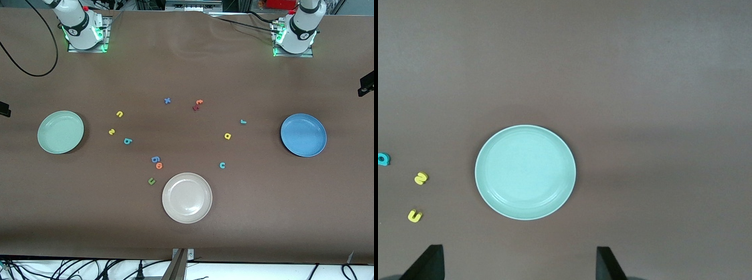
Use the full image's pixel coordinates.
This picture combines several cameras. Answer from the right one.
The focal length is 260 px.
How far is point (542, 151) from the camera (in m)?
0.52
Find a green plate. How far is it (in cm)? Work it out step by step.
Position in the image: (525, 172)
Opposite edges: (474, 172), (576, 172)
Span in pixels = 576 - 474 = 102 px
Real span ≈ 20.0 cm
Distance = focal length · real span / span in pixels = 260 · 20.0 / 102 = 51.0 cm
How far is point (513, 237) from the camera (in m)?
0.57
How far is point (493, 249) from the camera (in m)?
0.58
